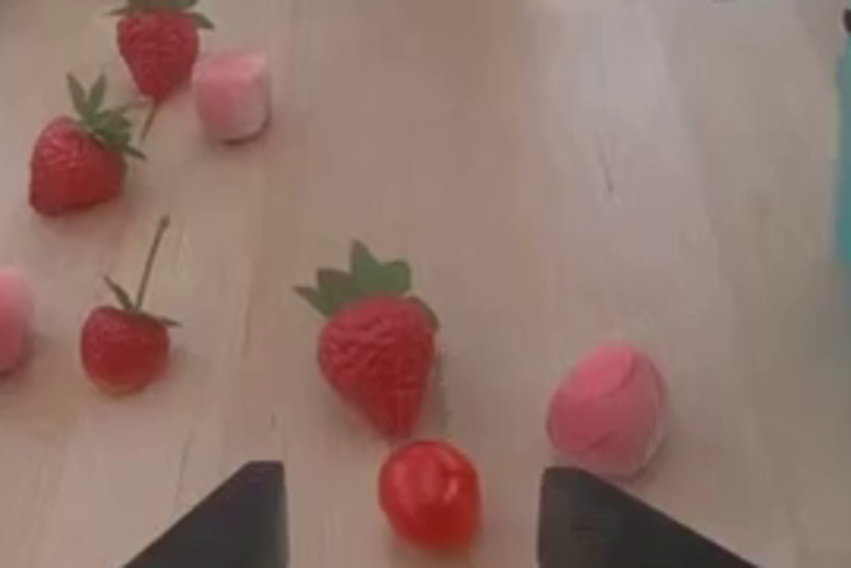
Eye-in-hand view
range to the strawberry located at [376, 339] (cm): 26.8
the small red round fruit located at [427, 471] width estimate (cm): 2.4
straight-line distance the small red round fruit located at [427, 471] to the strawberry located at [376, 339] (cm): 4.1
